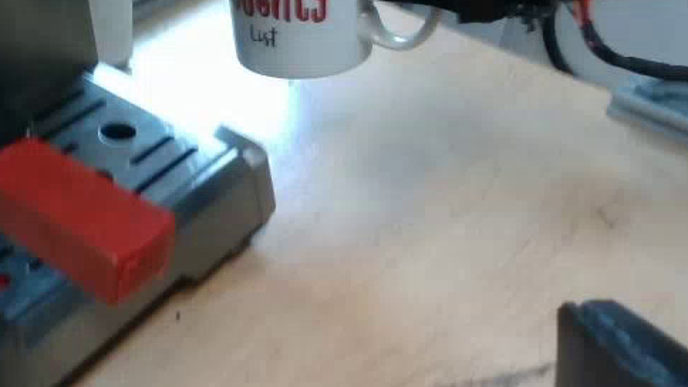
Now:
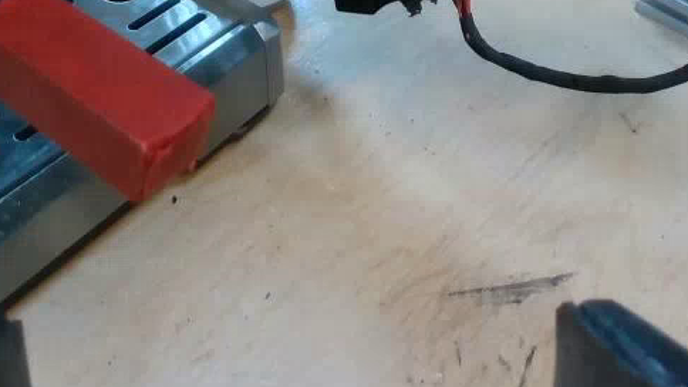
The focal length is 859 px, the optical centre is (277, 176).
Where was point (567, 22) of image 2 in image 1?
[542, 128]
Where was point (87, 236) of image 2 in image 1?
[98, 356]
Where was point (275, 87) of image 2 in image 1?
[266, 206]
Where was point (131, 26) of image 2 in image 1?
[131, 161]
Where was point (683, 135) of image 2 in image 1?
[658, 226]
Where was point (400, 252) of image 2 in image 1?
[391, 352]
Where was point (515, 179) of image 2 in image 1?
[498, 277]
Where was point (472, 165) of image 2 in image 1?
[457, 266]
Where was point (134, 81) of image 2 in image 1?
[107, 208]
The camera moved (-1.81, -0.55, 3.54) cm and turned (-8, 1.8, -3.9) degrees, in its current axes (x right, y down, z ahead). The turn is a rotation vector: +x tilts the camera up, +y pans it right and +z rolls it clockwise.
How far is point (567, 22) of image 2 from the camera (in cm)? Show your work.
Match in image 1: (542, 128)
Lens distortion: small
With the camera's turn undone = (542, 128) rotated by (8, -1.8, 3.9) degrees = (523, 25)
Shift in x = 523 - 567 = -44 px
Pixels from centre = 523 - 277 = 246 px
Depth = (focal length * move right - pixels from centre * move ahead) / shift = (859 * (-1.81) - 246 * 3.54) / (-44) = (-1554.79 - 870.84) / (-44) = -2425.63 / (-44) = 55.1 cm
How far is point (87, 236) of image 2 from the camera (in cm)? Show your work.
Match in image 1: (98, 356)
Lens distortion: small
With the camera's turn undone = (98, 356) rotated by (8, -1.8, 3.9) degrees = (65, 221)
Shift in x = 65 - 87 = -22 px
Pixels from centre = 65 - 277 = -212 px
Depth = (focal length * move right - pixels from centre * move ahead) / shift = (859 * (-1.81) - (-212) * 3.54) / (-22) = (-1554.79 - (-750.48)) / (-22) = -804.31 / (-22) = 36.6 cm
